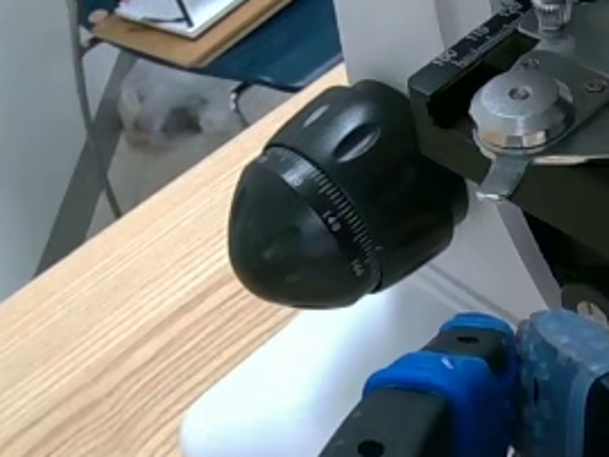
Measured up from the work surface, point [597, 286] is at 0.116 metres.
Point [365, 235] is 0.134 metres above the work surface.
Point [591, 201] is 0.184 metres above the work surface.
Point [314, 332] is 0.059 metres above the work surface.
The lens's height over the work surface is 0.292 metres.
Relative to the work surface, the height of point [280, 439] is 0.048 metres.
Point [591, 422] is 0.198 metres above the work surface.
